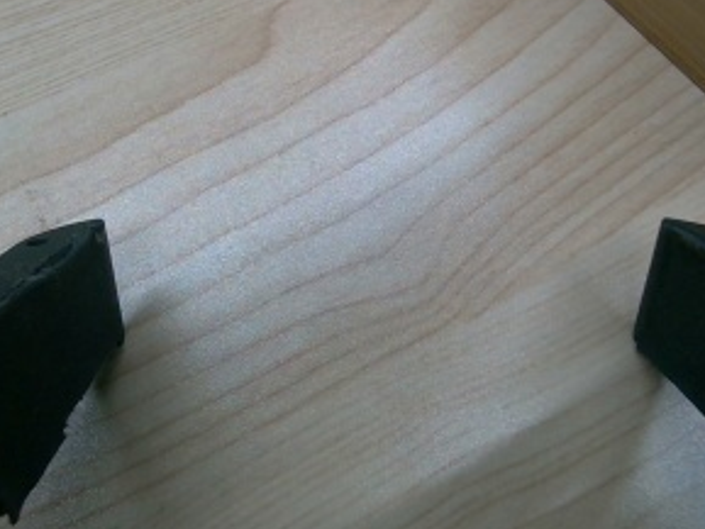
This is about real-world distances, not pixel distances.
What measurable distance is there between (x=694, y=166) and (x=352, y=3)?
0.091 meters

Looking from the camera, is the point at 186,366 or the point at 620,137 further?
the point at 620,137

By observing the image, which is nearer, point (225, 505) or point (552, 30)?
point (225, 505)

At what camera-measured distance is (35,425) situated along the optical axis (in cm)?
6.3

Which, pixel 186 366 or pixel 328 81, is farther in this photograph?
pixel 328 81

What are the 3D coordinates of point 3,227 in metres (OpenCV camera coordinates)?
(-0.072, -0.008, 0.107)

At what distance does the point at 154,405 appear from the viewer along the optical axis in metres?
0.097

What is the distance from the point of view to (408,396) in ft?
0.329

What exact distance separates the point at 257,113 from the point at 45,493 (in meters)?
0.086

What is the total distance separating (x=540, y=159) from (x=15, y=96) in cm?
11.9

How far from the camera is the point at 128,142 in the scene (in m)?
0.116

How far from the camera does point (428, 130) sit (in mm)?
122

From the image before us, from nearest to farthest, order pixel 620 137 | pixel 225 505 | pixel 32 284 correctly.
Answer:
pixel 32 284, pixel 225 505, pixel 620 137

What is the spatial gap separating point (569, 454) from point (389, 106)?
82mm

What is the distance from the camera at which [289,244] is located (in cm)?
11.0

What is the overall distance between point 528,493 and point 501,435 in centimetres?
1.1

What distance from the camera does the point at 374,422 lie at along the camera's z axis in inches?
3.86

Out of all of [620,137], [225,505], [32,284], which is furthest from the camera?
[620,137]

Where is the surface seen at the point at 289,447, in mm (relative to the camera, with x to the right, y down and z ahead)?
(-11, 33, 95)

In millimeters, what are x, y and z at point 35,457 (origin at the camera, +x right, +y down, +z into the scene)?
(-38, 23, 63)

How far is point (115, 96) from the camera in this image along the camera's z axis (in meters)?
0.119

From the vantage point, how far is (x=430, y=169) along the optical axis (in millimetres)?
118
